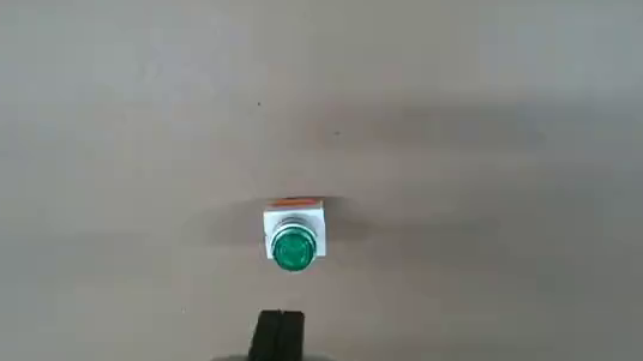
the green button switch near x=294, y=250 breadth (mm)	24
